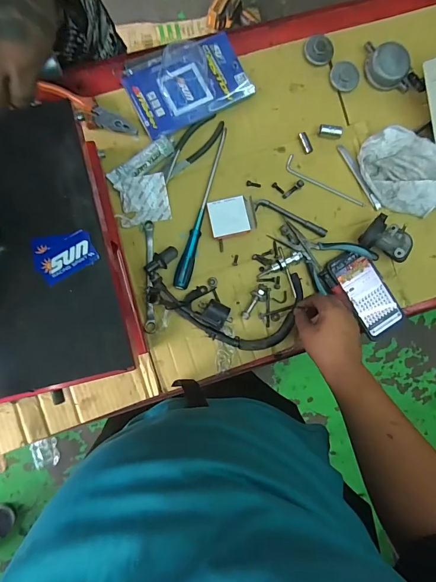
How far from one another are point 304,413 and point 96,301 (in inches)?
42.82

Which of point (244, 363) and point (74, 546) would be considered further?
point (244, 363)

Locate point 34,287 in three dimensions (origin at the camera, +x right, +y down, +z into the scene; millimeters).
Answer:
(-232, -5, 443)

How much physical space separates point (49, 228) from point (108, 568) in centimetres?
37.6

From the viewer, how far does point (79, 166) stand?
1.478 ft

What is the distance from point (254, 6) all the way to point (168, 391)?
147.0 cm

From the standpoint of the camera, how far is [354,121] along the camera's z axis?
2.149 feet

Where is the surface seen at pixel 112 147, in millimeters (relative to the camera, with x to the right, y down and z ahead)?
(-185, -251, 611)

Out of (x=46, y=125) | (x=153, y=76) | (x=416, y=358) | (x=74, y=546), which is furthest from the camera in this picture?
(x=416, y=358)

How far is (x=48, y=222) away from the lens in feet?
1.472

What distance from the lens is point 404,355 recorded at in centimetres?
138.7

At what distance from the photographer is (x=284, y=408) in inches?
53.61

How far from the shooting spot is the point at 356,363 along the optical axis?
48.4cm

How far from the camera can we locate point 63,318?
0.455 metres

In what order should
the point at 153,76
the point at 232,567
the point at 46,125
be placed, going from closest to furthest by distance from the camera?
the point at 232,567 → the point at 46,125 → the point at 153,76

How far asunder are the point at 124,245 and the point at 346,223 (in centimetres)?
40.7

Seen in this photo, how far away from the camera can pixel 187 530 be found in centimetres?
20.8

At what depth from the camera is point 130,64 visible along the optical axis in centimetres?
62.1

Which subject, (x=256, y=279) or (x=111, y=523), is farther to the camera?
(x=256, y=279)

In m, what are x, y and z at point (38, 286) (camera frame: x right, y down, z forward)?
(-0.227, -0.006, 0.444)

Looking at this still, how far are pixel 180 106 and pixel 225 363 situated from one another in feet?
1.504

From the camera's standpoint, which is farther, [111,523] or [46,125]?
[46,125]

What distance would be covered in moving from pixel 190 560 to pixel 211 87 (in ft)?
2.133
